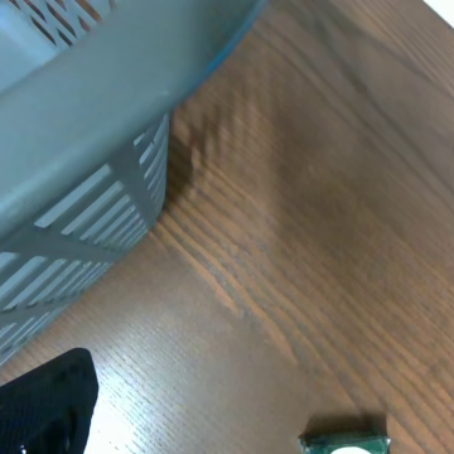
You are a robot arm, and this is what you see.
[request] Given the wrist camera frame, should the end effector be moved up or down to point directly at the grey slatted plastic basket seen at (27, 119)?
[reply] Up.
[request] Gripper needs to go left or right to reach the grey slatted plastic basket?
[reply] Left.
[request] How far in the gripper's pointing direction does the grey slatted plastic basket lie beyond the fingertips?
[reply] About 11 mm.
